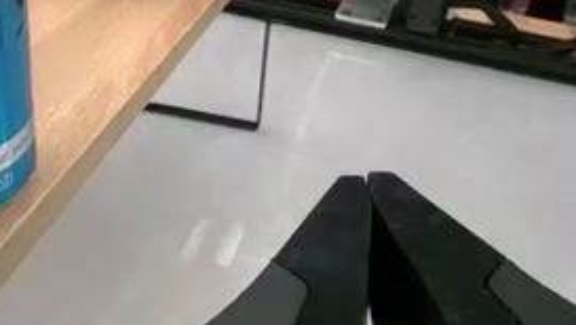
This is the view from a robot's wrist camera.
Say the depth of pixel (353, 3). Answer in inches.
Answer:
26.6 inches.
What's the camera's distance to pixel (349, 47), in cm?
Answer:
63.1 centimetres.
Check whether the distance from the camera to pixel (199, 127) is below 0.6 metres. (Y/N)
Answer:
Y.
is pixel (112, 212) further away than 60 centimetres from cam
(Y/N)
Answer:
N.
